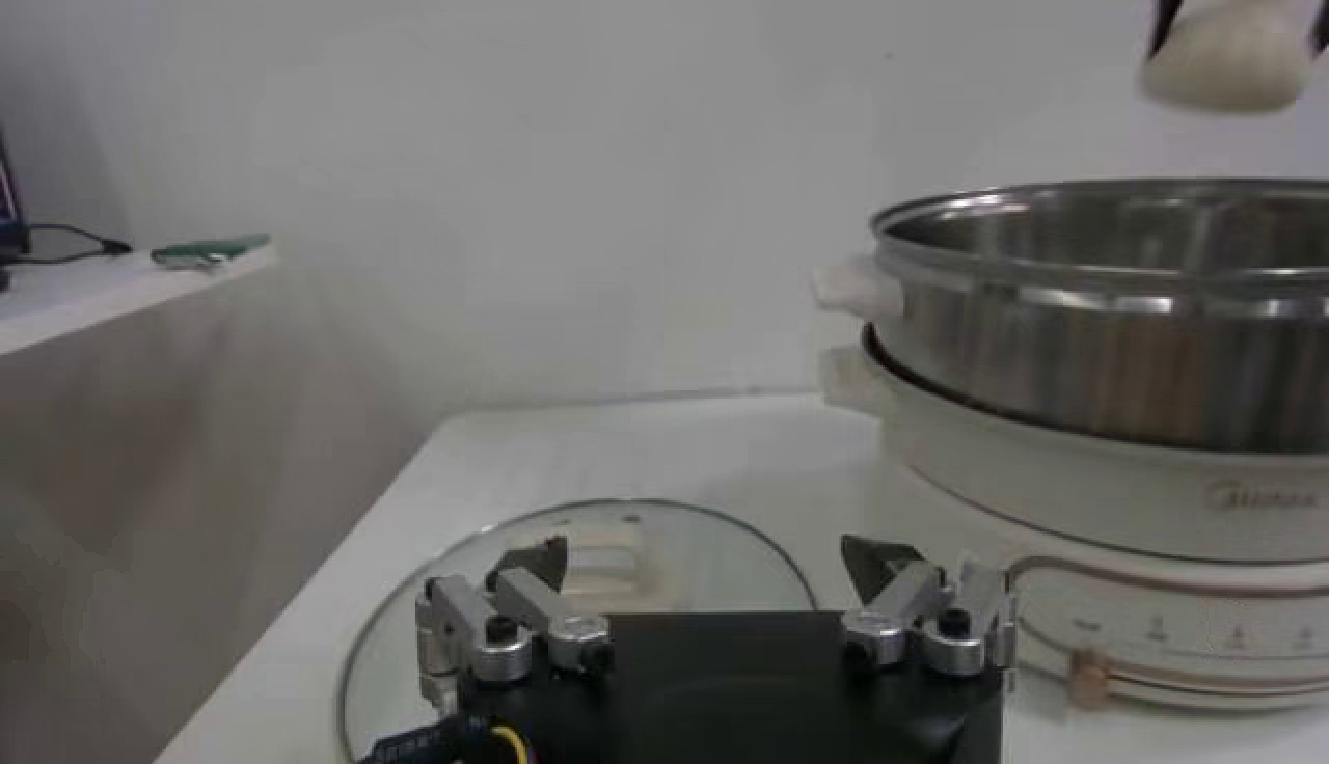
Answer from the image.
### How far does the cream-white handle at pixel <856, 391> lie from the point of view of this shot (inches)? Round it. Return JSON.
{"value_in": 16}

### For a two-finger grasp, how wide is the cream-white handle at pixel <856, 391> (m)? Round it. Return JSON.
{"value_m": 0.03}

